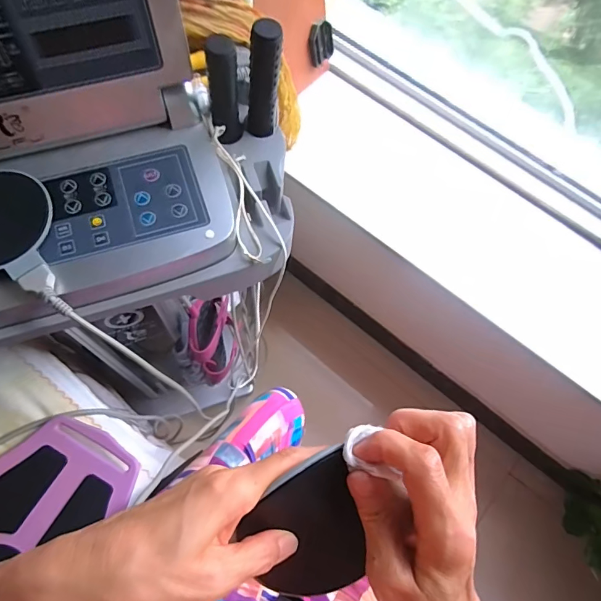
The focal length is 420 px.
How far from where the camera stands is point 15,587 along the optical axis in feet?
0.58

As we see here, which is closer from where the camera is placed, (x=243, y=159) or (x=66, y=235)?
(x=66, y=235)

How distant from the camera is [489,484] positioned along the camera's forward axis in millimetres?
1044

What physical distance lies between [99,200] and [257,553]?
1.154 feet

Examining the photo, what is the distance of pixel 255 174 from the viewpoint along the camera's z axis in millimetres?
471

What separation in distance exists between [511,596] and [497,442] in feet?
1.25

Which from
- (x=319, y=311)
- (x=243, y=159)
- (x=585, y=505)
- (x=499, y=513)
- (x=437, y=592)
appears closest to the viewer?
(x=437, y=592)

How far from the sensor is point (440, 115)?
980 millimetres

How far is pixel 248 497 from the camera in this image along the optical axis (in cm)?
20.1

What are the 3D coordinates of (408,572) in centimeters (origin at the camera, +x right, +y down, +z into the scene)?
(5.3, 13.6, 19.8)

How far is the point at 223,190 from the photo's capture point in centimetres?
42.8

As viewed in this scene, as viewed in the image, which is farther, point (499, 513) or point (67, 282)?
point (499, 513)

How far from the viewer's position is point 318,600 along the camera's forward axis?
0.47m

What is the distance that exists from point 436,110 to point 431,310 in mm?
431

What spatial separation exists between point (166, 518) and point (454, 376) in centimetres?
94.9

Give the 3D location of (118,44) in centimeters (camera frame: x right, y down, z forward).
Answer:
(-16.1, -22.1, 39.5)

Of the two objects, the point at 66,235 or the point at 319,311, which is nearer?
the point at 66,235

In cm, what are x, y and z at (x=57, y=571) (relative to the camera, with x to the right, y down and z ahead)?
(-11.2, 12.5, 17.4)

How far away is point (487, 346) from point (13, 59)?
0.93 meters

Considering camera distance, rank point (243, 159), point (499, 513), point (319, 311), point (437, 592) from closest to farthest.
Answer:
point (437, 592)
point (243, 159)
point (499, 513)
point (319, 311)

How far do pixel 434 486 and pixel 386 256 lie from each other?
0.92m

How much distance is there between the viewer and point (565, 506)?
949mm

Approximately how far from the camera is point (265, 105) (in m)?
0.47
